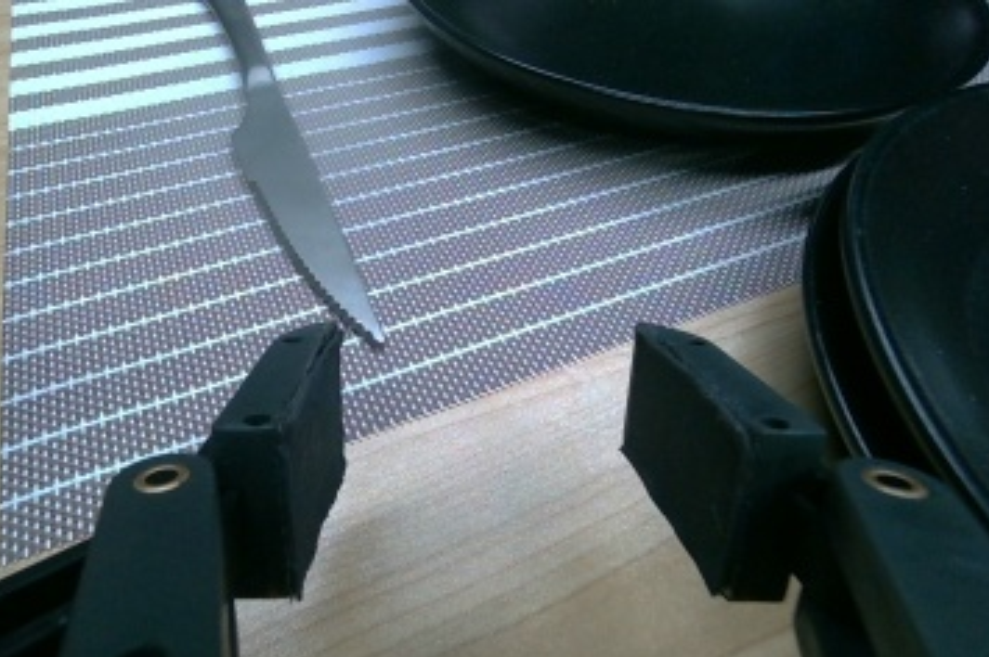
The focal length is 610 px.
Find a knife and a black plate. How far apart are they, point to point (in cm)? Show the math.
Knife: at (271, 154), depth ≈ 18.9 cm
Black plate: at (689, 65), depth ≈ 22.0 cm
Difference across the image ≈ 15.1 cm
Depth difference = 22.0 − 18.9 = 3.1 cm
Straight-line distance = √(difference across the image² + depth difference²) = √(15.1² + 3.1²) = 15.4 cm
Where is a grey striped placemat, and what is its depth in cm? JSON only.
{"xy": [541, 229], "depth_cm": 17.2}
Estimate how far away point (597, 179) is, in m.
0.188
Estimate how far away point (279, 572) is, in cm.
7.3
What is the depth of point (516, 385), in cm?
13.8
